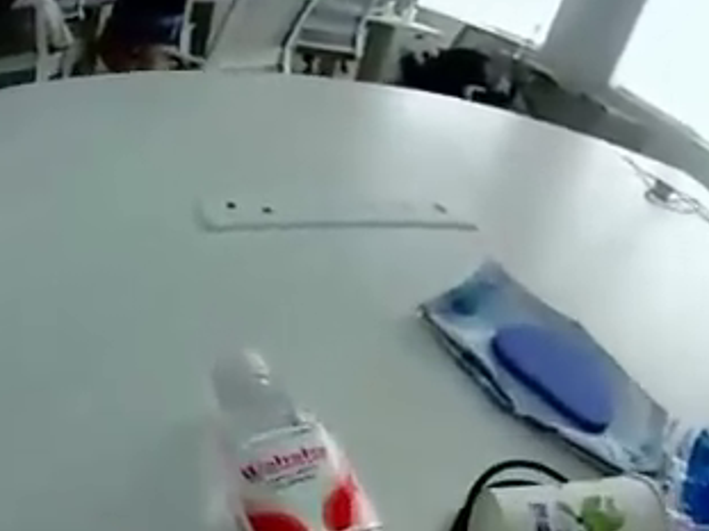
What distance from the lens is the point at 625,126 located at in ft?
6.923

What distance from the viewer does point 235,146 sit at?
1.854 feet

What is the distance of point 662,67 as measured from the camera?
210.2 centimetres

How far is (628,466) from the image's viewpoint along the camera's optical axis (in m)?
0.268

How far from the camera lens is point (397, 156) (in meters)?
0.657

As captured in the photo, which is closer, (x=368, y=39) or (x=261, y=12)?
(x=261, y=12)

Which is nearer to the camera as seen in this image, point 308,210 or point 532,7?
point 308,210

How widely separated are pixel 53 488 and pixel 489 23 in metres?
3.937

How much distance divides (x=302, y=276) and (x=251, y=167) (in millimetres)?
201

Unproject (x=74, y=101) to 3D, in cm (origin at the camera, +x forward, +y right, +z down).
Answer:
(64.2, -43.9, -28.4)

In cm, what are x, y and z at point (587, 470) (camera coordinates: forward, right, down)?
(27.5, 15.7, 13.2)

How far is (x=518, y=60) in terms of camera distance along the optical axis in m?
2.649

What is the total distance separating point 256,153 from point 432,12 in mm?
3889

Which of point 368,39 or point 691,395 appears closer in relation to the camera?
point 691,395

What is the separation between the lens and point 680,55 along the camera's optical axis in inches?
78.21

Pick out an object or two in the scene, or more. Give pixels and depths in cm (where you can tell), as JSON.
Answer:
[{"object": "flat white strip", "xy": [331, 215], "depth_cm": 46.9}, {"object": "cable", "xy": [669, 194]}, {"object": "blue pouch", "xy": [555, 374], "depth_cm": 33.0}, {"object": "white round table", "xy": [7, 386], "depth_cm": 23.1}]

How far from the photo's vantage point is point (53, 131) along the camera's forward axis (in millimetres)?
539

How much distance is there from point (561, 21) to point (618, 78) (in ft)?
2.108
